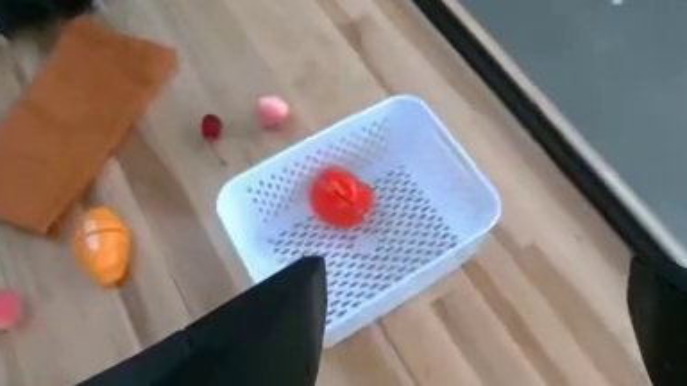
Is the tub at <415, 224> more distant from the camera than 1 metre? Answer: nope
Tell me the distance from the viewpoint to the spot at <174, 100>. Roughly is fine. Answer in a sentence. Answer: The camera is 0.64 metres from the spot at <174, 100>.
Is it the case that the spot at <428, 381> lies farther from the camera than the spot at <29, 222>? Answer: nope
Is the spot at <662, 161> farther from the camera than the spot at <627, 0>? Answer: nope
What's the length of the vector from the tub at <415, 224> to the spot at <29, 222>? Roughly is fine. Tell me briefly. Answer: approx 0.35 metres
